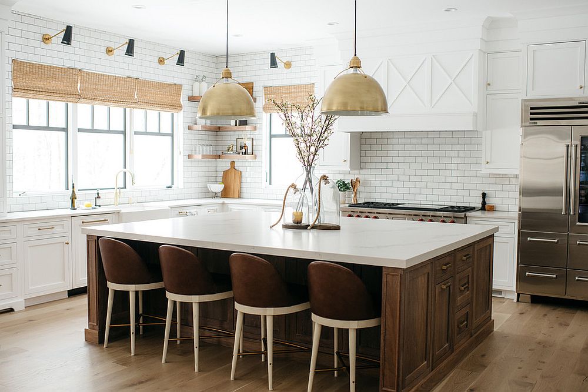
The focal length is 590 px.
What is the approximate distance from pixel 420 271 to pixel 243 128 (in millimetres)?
5301

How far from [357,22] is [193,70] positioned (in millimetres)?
2855

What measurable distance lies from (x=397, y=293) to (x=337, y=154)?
4.25 m

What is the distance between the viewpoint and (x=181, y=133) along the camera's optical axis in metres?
8.30

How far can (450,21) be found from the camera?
6422 mm

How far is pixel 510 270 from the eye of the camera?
6270mm

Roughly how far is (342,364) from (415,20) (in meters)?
4.07

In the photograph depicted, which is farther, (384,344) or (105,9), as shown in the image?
(105,9)

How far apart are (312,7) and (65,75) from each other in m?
2.86

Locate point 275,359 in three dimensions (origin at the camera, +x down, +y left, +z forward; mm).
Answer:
(1190, 134, 4285)

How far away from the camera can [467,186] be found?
6996 mm

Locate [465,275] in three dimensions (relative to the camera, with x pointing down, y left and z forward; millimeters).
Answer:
(584, -1265, 4344)

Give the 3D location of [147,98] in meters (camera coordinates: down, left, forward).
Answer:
(-1.26, 1.89, 7.64)

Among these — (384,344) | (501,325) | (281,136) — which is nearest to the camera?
(384,344)

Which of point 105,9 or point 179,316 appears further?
point 105,9

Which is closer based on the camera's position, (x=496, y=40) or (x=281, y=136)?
(x=496, y=40)

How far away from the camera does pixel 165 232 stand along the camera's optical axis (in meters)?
4.37

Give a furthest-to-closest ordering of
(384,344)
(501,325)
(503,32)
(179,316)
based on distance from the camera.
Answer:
(503,32) → (501,325) → (179,316) → (384,344)

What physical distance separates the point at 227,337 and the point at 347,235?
1269 mm

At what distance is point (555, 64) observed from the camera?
5.96 metres

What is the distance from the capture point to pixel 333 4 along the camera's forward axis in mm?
5812

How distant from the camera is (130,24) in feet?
22.3

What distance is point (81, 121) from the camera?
274 inches
